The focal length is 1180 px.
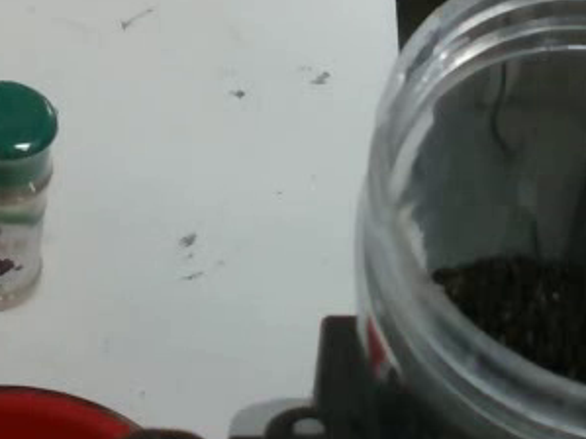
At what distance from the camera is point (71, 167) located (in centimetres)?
55.0

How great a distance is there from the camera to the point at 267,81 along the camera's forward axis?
61.0cm

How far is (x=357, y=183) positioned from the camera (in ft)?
1.896

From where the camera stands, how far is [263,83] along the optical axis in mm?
609

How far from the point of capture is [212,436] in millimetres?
479

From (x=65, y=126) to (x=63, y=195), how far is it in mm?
41

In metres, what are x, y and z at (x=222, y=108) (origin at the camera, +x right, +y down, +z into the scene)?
(-0.035, -0.055, 0.592)

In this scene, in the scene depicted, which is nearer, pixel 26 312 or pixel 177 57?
pixel 26 312

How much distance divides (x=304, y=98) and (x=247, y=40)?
4.8 cm

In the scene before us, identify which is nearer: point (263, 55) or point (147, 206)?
point (147, 206)

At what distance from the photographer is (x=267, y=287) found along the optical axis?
0.530 meters

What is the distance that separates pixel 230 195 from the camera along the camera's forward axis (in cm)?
55.9

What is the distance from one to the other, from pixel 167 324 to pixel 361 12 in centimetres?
23.7

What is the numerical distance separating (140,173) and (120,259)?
2.00 inches

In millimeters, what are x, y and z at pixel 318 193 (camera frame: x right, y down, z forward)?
(12, -13, 570)

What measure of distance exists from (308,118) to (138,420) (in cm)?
19.3

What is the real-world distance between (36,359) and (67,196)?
86mm

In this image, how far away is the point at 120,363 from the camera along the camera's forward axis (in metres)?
0.493

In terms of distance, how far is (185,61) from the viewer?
23.91 inches

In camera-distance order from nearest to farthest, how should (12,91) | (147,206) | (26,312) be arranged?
(12,91)
(26,312)
(147,206)

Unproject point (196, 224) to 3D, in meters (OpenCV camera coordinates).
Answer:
(-0.044, 0.002, 0.544)

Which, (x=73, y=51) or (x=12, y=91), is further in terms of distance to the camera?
(x=73, y=51)

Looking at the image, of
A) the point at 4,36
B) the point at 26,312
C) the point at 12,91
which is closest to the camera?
the point at 12,91
